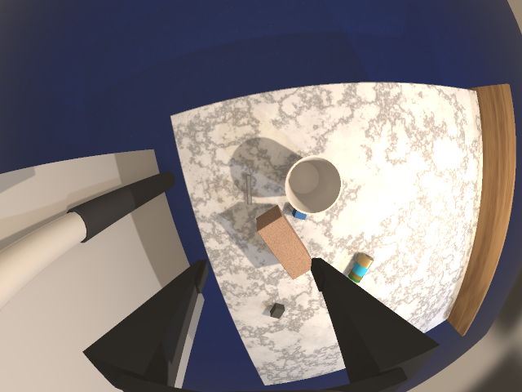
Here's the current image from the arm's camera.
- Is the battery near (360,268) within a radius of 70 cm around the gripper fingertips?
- Yes
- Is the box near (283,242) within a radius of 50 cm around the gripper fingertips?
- Yes
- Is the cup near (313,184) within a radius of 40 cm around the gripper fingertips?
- Yes
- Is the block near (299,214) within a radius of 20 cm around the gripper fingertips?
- No
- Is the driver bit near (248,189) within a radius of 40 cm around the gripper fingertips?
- Yes
